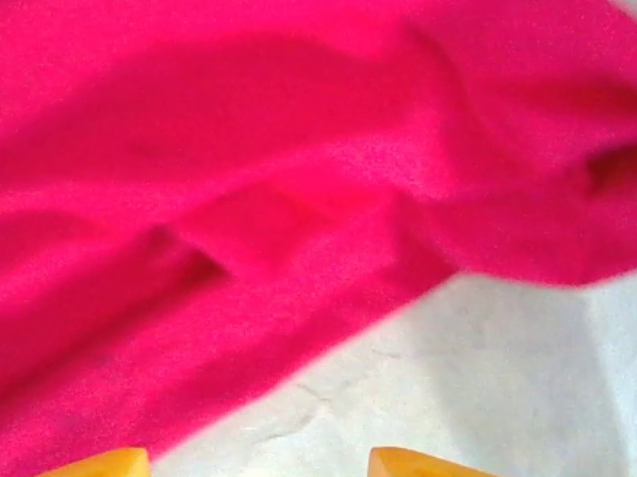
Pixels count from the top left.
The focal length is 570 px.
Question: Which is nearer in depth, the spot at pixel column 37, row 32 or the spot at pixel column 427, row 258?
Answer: the spot at pixel column 37, row 32

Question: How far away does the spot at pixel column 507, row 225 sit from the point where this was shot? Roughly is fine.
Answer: 24 cm

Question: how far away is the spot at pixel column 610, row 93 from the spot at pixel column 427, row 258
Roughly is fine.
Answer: 9 cm

